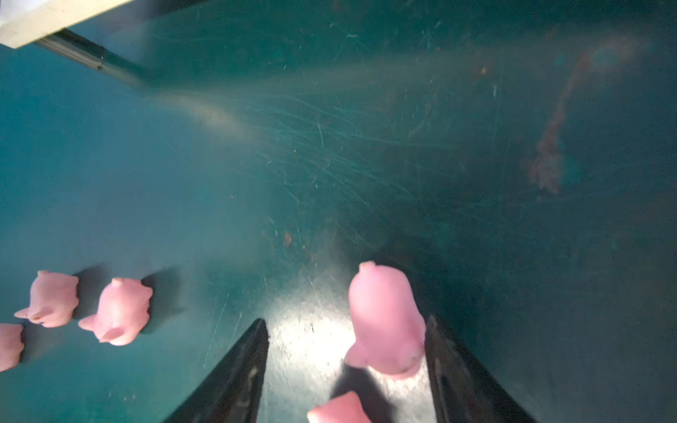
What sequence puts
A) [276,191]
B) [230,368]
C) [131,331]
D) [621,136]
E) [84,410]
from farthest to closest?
1. [84,410]
2. [131,331]
3. [276,191]
4. [621,136]
5. [230,368]

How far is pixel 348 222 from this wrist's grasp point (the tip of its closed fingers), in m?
0.054

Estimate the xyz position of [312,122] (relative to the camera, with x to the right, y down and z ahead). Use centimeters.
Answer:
(-1.7, -4.3, 14.8)

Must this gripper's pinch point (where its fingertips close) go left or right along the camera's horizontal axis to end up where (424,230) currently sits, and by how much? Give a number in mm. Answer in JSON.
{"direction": "right", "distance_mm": 44}

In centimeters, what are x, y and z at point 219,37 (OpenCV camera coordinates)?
(-9.4, -11.5, 18.5)

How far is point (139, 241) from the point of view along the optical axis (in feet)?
0.662

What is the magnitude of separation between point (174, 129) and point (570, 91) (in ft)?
0.834

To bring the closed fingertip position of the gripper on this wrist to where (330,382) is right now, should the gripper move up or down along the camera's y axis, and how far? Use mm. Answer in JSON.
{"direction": "down", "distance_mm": 46}

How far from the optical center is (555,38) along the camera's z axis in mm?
105

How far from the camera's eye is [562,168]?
10.1 cm

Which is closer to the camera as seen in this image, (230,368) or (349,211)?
(230,368)

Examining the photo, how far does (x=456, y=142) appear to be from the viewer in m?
0.117

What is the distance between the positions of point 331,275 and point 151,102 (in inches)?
8.48

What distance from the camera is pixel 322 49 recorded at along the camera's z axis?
0.149m

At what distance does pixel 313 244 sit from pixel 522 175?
0.109m

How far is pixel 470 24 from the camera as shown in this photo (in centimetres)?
11.9

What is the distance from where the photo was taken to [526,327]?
101 mm

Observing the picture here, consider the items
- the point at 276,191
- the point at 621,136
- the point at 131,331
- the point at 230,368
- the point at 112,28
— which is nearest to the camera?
the point at 230,368

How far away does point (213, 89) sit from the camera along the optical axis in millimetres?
183

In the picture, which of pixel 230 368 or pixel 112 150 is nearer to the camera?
pixel 230 368

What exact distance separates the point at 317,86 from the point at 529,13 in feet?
0.361

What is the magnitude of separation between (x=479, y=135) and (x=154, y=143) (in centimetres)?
24.4

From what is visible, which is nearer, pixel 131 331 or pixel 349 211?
pixel 349 211

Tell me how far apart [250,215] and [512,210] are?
0.148 meters

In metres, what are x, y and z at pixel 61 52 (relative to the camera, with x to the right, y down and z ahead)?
(-0.266, -0.127, 0.226)

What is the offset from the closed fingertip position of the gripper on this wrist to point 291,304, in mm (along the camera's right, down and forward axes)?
(-28, 11, 49)

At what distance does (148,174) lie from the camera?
0.204 m
